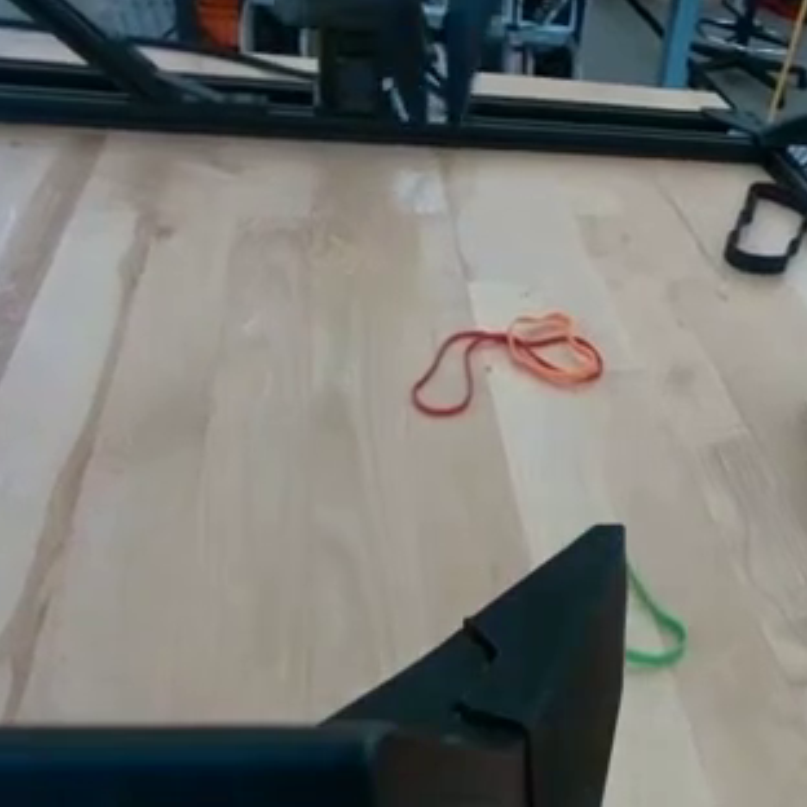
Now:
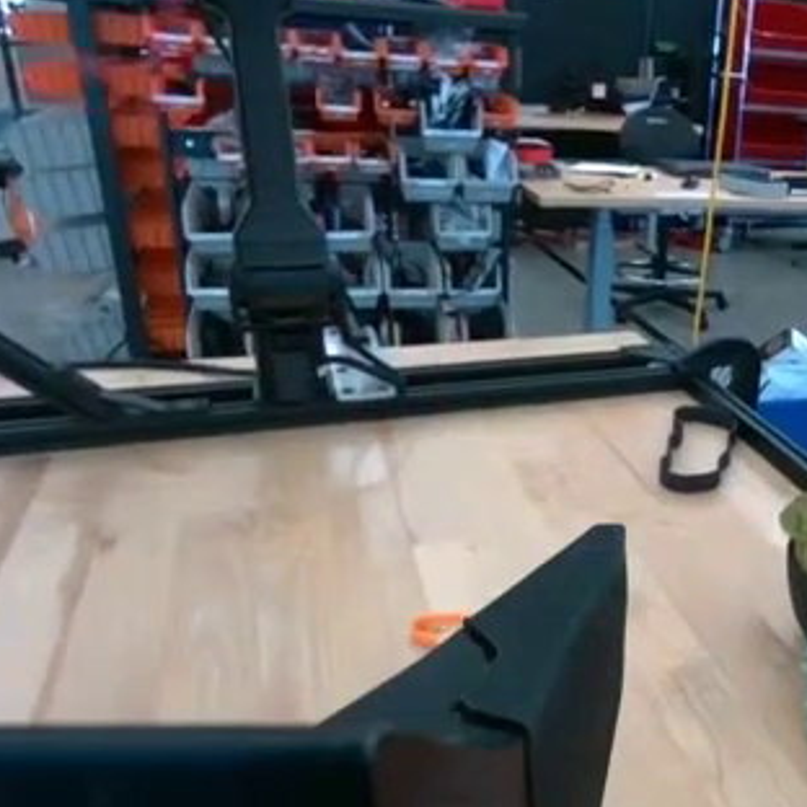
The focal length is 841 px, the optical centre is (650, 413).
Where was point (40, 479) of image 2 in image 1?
[97, 156]
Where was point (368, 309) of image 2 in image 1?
[434, 28]
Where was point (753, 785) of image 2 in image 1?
[777, 562]
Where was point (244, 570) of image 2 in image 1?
[299, 280]
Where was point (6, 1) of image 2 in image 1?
out of view
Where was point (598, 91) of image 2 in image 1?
out of view
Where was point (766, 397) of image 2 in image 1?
out of view
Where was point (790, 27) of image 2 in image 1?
out of view
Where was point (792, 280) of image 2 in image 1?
out of view
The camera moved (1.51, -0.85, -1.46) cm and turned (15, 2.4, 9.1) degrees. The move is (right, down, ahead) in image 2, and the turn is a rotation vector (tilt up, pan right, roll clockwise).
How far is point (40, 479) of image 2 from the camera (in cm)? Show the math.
Same point in image 1: (97, 156)
Lens distortion: too large to triangulate
Depth ≈ 58.6 cm
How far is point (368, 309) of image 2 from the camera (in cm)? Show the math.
Same point in image 1: (434, 28)
Lens distortion: small
Without the rotation = (434, 28) rotated by (-15, -2.4, -9.1) degrees = (375, 305)
Parallax in x = 375 - 368 = 7 px, too small to triangulate
Depth ≈ 222.3 cm
